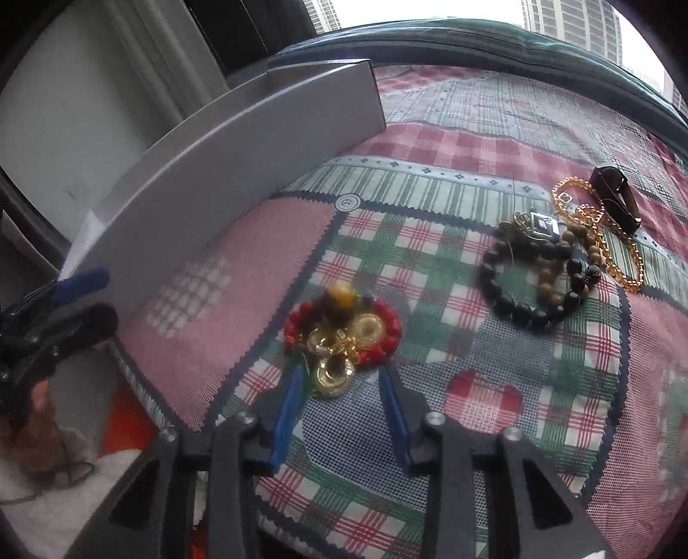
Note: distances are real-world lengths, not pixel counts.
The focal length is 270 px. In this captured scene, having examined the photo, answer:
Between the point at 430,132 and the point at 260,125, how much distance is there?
0.193 m

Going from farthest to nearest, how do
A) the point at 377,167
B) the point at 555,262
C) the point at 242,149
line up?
the point at 377,167, the point at 242,149, the point at 555,262

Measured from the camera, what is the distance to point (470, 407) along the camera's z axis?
0.396ft

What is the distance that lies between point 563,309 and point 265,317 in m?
0.203

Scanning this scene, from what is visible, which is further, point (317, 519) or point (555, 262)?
point (555, 262)

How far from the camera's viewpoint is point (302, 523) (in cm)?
10.5

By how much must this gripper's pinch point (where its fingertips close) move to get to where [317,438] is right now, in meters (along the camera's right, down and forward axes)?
(-0.013, 0.042, 0.002)

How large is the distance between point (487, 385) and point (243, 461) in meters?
0.127

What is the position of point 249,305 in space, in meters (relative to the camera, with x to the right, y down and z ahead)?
(-0.071, 0.006, 0.200)

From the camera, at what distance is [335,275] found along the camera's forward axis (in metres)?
0.194

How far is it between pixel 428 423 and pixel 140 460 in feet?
0.300

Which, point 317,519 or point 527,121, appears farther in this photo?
point 527,121

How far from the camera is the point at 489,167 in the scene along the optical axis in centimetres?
20.5

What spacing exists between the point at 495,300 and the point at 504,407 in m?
0.066

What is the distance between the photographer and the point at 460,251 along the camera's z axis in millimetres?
171

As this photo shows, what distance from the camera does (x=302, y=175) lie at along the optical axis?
10.76 inches

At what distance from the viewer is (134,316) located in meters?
0.244

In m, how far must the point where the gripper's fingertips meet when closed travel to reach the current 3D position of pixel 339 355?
0.022

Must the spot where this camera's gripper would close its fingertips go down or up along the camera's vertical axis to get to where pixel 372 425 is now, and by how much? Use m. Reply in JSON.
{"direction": "down", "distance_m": 0.032}

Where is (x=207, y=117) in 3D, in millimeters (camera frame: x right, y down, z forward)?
(-253, -346, 373)

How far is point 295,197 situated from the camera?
25.1cm

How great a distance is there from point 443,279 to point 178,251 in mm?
258

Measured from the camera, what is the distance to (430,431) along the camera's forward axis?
71 mm

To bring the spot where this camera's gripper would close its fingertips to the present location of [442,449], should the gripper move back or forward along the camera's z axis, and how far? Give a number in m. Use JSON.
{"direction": "back", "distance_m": 0.068}

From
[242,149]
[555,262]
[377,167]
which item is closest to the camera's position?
[555,262]

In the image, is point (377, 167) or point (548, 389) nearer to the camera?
point (548, 389)

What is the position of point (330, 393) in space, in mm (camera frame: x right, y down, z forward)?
(-5, 54, 143)
